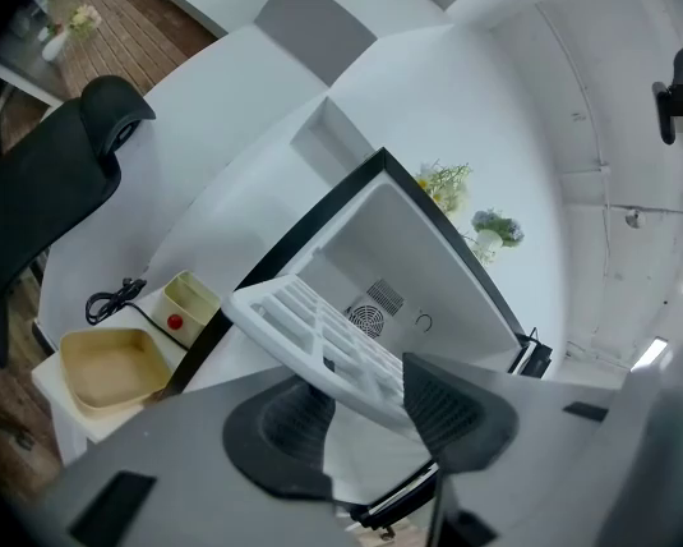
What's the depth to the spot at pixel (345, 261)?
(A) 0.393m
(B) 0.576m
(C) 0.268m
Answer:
(A)
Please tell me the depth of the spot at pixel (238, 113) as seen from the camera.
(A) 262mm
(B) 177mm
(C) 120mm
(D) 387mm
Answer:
(D)
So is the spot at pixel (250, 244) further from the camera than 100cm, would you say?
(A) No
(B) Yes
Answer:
(A)
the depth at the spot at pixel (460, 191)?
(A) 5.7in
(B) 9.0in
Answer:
(B)
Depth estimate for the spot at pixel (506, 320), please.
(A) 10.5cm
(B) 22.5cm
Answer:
(B)
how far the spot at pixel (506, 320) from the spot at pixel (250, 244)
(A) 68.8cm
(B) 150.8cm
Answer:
(A)
